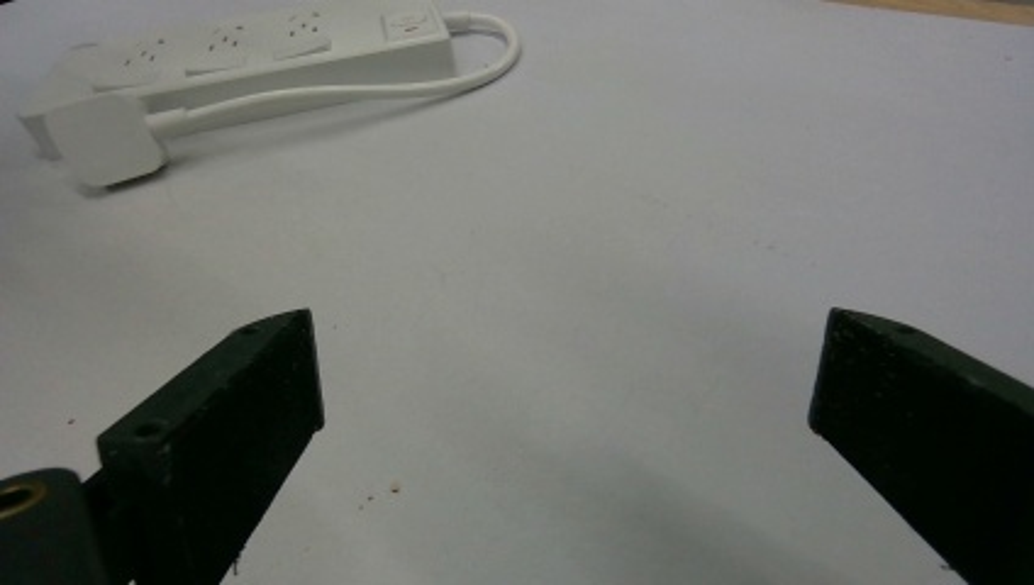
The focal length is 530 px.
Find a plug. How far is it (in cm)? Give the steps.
Pixel: (108, 147)
Opposite edges: (67, 158), (145, 119)
Apparent size = √((145 − 67)² + (158 − 119)²) = 87 px
True size ≈ 3.8 cm
Depth = focal length × true size ÷ apparent size = 530 × 3.8 ÷ 87 = 23.1 cm
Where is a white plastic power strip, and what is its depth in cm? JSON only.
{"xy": [167, 84], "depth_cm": 26.1}
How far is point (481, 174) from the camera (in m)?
0.231
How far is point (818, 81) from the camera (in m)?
0.262
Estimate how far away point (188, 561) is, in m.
0.060
